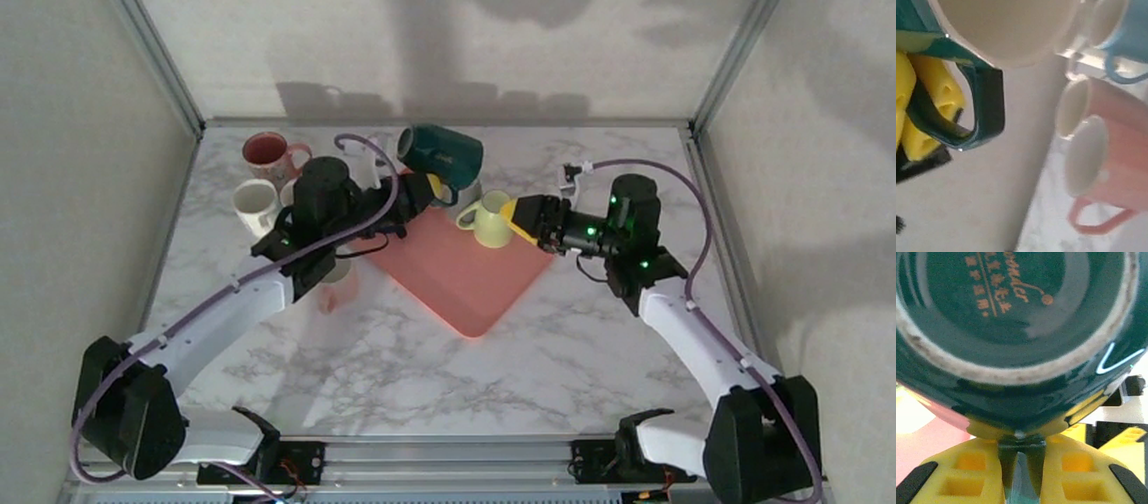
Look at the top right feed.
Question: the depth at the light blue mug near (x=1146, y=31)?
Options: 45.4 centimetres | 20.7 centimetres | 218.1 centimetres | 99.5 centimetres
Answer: 45.4 centimetres

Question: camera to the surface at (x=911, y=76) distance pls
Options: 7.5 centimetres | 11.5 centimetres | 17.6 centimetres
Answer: 17.6 centimetres

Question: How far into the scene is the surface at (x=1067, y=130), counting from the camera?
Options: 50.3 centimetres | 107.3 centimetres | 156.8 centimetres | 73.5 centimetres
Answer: 50.3 centimetres

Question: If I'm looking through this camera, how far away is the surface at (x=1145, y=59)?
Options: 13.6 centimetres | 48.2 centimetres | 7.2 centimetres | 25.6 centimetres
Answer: 48.2 centimetres

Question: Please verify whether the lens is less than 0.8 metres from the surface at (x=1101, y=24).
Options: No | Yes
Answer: Yes

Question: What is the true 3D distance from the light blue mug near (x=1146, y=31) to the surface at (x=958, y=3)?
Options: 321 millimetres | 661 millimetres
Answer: 321 millimetres

